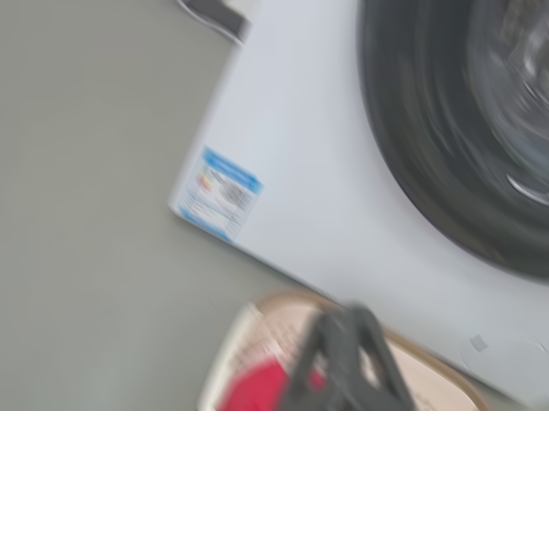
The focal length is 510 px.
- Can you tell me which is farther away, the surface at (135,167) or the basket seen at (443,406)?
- the surface at (135,167)
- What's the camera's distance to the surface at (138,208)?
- 0.733 metres
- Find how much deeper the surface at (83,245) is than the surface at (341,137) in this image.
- 0.090 metres
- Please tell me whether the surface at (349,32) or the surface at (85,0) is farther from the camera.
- the surface at (85,0)
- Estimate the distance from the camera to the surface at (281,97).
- 0.565 metres
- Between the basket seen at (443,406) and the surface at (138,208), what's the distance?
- 0.471 metres
